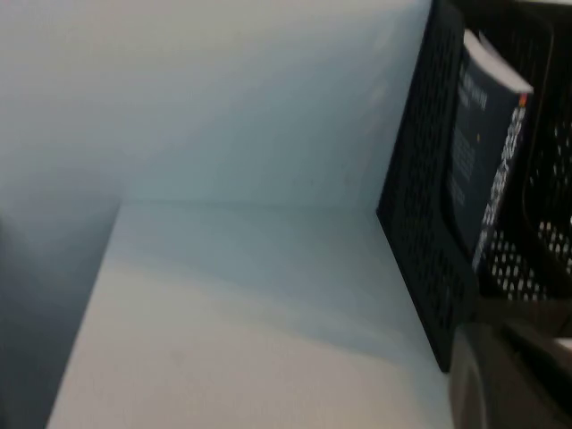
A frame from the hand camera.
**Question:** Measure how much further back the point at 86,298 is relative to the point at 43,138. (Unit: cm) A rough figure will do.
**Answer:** 13 cm

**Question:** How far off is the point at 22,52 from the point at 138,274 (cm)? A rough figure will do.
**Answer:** 24 cm

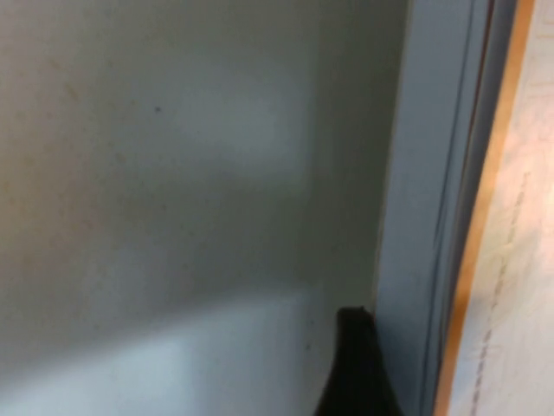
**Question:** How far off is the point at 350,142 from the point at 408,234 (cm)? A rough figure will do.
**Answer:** 6 cm

